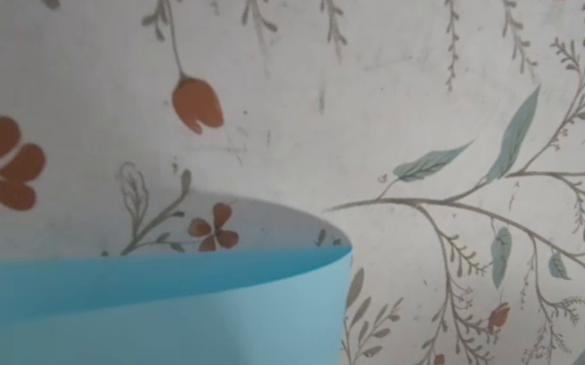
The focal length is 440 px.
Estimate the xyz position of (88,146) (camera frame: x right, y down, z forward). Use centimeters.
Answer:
(-3.8, -0.6, 7.8)

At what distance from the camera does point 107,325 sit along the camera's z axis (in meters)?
0.085

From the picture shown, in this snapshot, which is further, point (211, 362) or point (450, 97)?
point (450, 97)

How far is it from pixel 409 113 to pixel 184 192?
0.207 feet

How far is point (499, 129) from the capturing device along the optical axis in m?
0.144

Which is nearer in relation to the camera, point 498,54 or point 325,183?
point 325,183

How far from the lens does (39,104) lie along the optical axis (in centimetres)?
7.2

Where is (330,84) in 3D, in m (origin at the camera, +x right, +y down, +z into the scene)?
(0.008, -0.020, 0.106)

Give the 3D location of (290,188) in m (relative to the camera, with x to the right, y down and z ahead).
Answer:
(-0.001, 0.002, 0.106)

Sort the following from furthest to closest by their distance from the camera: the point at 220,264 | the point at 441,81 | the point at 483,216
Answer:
the point at 483,216 → the point at 441,81 → the point at 220,264

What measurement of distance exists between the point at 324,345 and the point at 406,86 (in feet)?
0.225

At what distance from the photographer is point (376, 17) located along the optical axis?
0.356 feet

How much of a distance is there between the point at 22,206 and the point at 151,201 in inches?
0.95

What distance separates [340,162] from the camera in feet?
0.370

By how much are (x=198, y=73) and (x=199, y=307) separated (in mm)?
47

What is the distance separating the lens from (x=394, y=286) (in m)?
0.136

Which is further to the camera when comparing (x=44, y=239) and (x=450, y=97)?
(x=450, y=97)

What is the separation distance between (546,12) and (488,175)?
0.044 metres

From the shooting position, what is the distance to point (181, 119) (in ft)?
0.287

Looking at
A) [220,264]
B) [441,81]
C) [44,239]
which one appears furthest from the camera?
[441,81]

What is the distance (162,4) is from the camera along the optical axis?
81 mm

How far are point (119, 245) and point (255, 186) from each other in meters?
0.033

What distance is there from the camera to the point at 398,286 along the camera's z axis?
0.451 feet
